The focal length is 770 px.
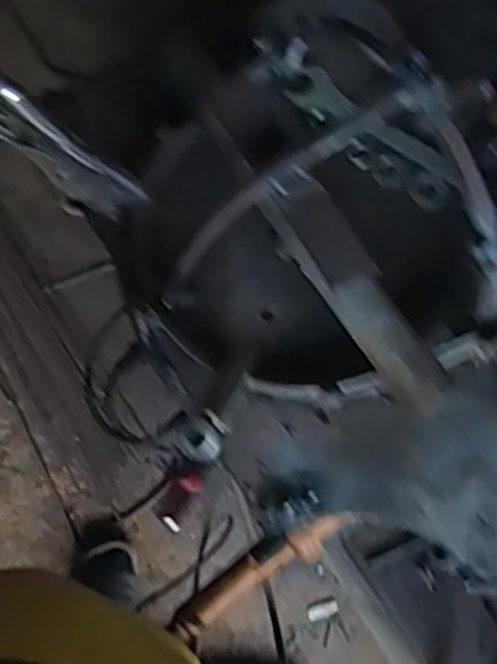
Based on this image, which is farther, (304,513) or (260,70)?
(260,70)

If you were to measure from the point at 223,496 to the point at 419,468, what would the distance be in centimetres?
82.9

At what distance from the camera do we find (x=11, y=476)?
130.7 cm

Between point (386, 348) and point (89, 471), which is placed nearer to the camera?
point (386, 348)

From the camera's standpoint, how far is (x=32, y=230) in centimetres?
139.5

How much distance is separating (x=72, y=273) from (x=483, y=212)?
1077mm

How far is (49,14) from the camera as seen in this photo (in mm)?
1638

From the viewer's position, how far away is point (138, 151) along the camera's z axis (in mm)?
518

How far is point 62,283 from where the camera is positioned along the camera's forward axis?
4.593ft

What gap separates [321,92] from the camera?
55.7cm

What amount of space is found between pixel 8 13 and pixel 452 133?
57.84 inches

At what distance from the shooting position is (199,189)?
1.704ft

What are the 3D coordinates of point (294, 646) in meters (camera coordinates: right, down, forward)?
(0.070, 0.484, 1.208)

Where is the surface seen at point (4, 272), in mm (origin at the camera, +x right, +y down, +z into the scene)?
(-448, -109, 1389)

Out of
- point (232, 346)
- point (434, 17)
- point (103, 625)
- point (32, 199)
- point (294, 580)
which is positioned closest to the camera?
point (103, 625)

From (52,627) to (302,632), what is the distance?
3.226ft

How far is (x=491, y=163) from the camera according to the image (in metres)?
0.512

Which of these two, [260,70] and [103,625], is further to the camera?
[260,70]

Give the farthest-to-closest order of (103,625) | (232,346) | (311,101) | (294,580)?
(294,580)
(311,101)
(232,346)
(103,625)

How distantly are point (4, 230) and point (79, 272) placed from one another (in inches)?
6.26

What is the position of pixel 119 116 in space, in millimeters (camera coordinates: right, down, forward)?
(-92, -152, 533)

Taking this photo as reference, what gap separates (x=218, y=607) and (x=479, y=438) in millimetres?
361

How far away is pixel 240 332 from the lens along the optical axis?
504mm
